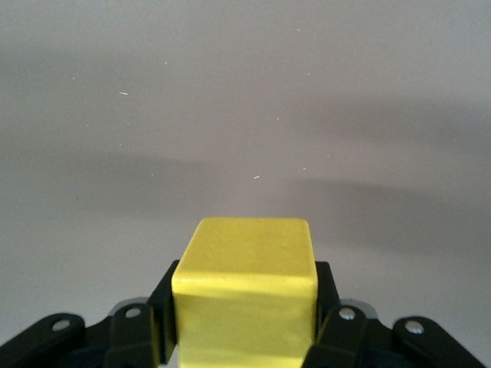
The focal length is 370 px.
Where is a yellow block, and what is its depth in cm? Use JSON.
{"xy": [247, 285], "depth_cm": 12.3}
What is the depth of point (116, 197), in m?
0.32
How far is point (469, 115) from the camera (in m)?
0.28
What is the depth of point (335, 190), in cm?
30.3
